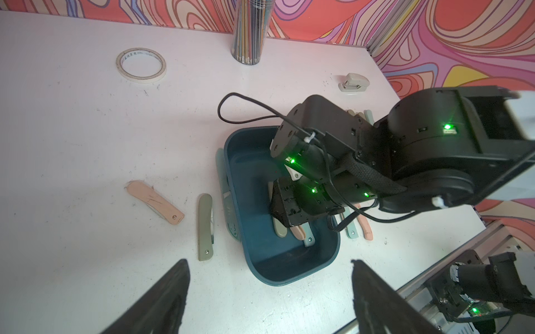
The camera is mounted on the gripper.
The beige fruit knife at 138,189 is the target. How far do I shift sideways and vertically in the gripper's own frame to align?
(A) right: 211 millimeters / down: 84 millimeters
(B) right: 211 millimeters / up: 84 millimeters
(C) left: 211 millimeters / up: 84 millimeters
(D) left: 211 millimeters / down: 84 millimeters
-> D
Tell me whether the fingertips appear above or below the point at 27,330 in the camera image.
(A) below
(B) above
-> B
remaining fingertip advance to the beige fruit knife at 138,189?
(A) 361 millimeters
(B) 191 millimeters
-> B
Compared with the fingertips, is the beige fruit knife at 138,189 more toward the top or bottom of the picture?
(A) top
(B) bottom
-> A
